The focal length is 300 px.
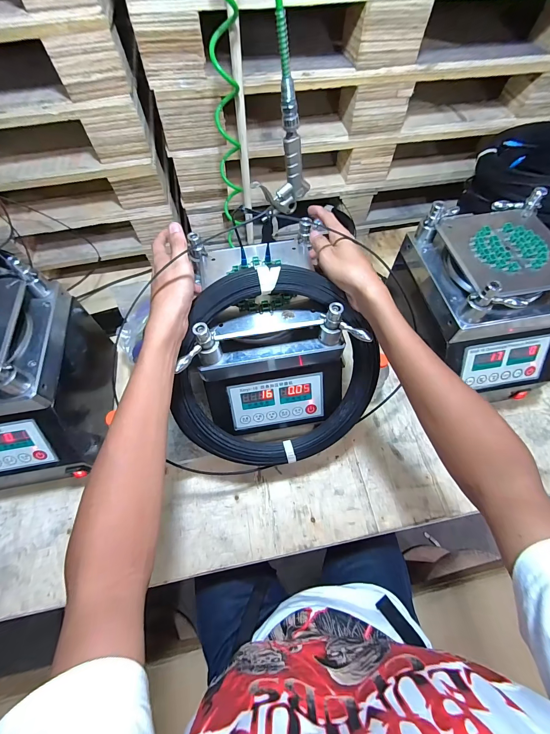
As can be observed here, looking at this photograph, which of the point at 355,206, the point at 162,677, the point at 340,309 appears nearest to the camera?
the point at 340,309

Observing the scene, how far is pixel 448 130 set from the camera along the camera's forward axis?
2.537ft

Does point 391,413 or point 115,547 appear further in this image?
point 391,413

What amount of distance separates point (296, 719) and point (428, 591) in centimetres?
51.6

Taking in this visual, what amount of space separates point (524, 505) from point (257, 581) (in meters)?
0.487

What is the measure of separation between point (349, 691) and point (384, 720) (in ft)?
0.230

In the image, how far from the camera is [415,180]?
899 mm

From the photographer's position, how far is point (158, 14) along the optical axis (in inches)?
20.99

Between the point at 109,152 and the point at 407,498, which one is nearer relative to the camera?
the point at 407,498

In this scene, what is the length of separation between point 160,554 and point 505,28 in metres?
1.419

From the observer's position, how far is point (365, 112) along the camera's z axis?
0.712m

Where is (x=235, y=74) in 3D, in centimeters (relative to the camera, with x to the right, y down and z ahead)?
(-7.5, -55.5, 57.3)

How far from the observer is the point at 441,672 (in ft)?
0.760

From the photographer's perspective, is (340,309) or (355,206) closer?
(340,309)

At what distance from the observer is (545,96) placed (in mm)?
754

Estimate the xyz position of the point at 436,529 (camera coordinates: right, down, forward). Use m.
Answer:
(0.632, 0.635, 1.178)

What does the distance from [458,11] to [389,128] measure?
337 millimetres

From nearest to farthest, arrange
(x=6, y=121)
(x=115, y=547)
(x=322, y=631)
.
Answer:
(x=115, y=547), (x=322, y=631), (x=6, y=121)

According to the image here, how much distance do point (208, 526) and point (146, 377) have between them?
1.143 ft

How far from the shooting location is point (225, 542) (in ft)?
1.734

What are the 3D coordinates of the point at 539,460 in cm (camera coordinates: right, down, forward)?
(51.4, 18.2, 58.6)

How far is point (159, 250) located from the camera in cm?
40.9

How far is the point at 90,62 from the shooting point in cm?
57.6
